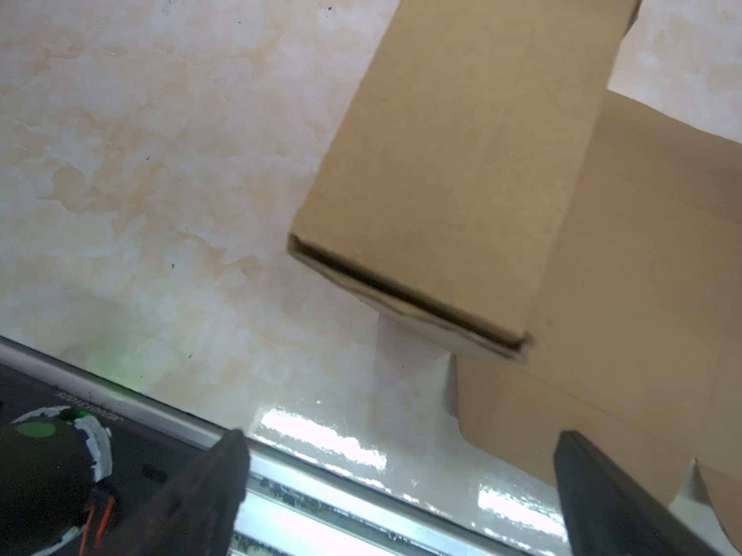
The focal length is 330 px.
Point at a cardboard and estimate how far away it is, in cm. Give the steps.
Pixel: (429, 217)
Edge pixels: (356, 96), (579, 168)
Size in pixels = sqrt((579 - 356)^2 + (168 - 96)^2) = 234 px
Actual size: about 4.9 cm
Distance = focal length * actual size / size in pixels = 330 * 4.9 / 234 = 6.9 cm
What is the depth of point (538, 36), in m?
0.071
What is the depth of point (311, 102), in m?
0.242
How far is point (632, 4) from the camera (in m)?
0.071
